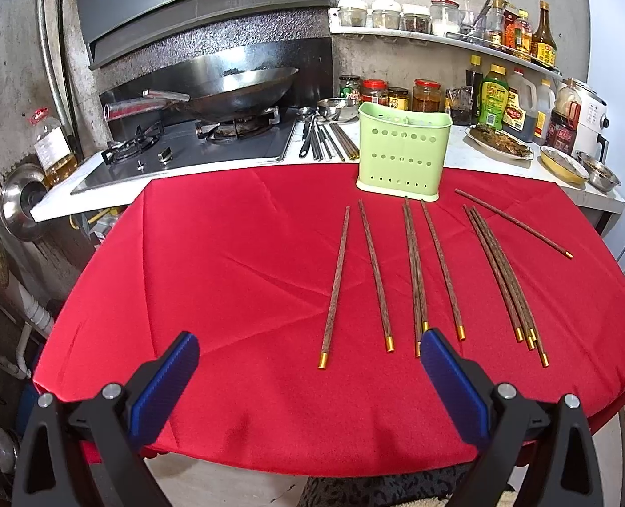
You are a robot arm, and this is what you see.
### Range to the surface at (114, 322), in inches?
I'd estimate 10.9 in.

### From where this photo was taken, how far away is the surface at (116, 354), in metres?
Approximately 0.245 m.

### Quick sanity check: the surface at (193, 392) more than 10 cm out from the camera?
yep

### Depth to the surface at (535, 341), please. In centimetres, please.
I'd estimate 22.5 cm.

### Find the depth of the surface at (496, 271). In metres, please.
Approximately 0.301 m.

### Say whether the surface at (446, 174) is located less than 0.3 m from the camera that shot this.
nope

